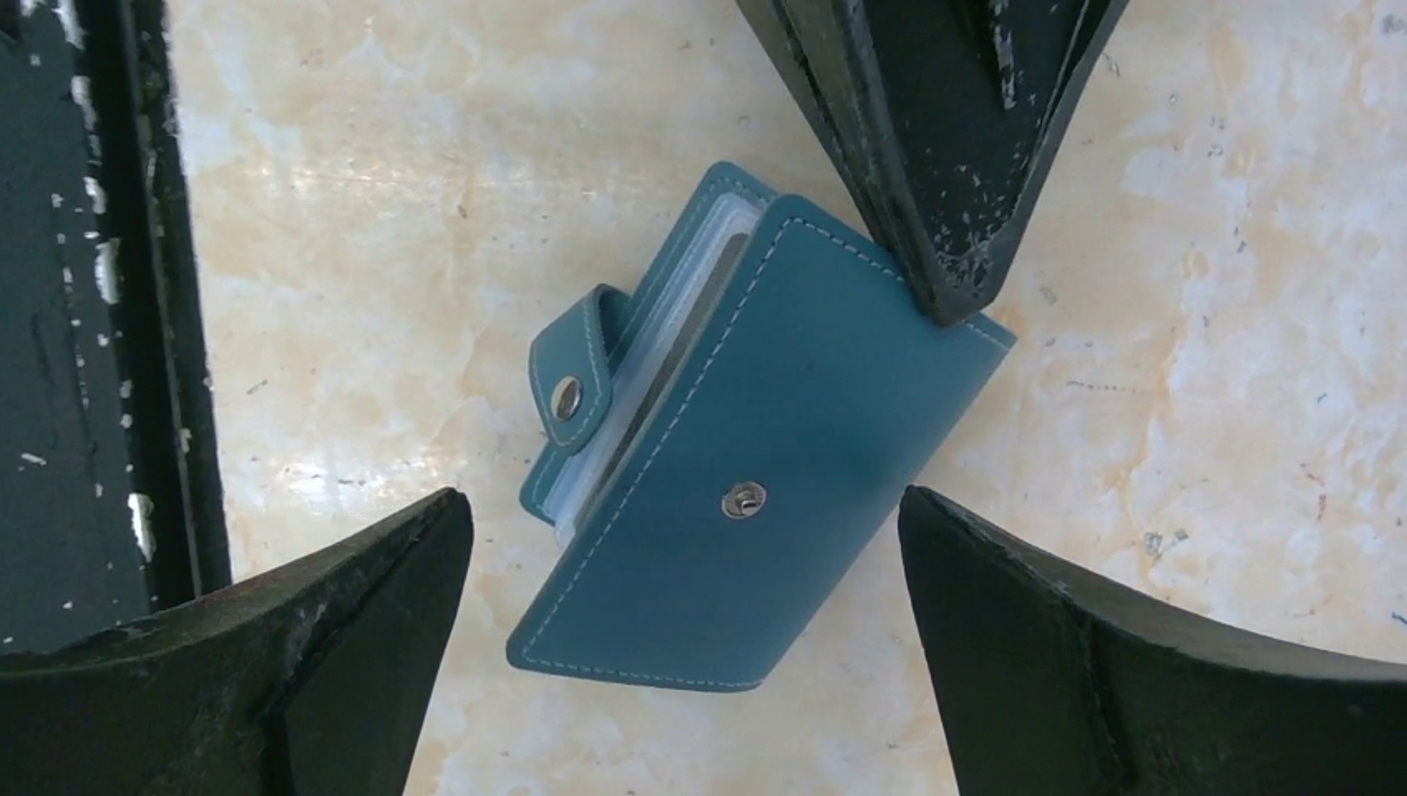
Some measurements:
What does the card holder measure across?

Maybe 0.103 m.

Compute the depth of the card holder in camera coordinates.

The camera is 0.124 m from the card holder.

